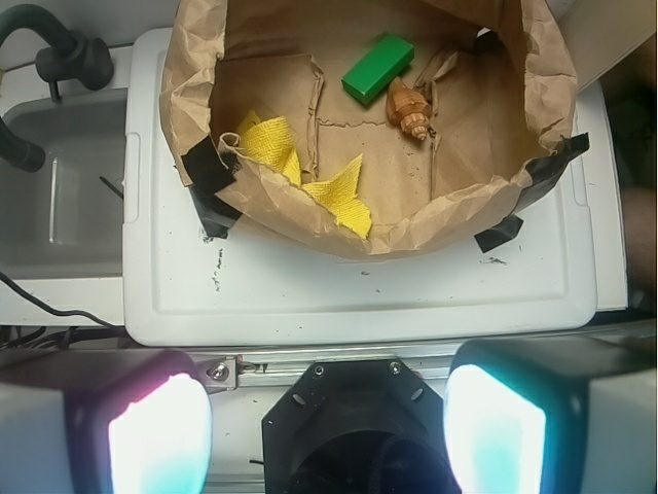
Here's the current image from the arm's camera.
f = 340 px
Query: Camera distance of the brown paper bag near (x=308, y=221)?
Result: The camera is 16.9 centimetres from the brown paper bag near (x=308, y=221).
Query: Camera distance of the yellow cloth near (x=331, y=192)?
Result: The camera is 26.1 centimetres from the yellow cloth near (x=331, y=192).
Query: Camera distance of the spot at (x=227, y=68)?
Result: The camera is 29.7 centimetres from the spot at (x=227, y=68).
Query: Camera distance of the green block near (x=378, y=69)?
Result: The camera is 27.8 centimetres from the green block near (x=378, y=69).
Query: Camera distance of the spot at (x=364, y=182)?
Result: The camera is 29.0 centimetres from the spot at (x=364, y=182).
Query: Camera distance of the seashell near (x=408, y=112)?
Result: The camera is 27.2 centimetres from the seashell near (x=408, y=112).
